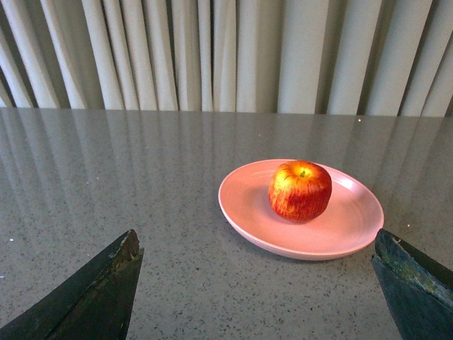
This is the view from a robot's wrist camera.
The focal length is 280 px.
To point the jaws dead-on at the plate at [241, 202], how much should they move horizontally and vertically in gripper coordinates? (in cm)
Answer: right: 1.1; down: 14.8
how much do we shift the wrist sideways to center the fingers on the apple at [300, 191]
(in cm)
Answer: right: 7.1
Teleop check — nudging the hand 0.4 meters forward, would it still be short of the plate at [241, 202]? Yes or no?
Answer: No
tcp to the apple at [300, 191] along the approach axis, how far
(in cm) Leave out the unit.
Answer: 17.6
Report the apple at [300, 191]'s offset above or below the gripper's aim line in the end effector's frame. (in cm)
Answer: down: 9.8
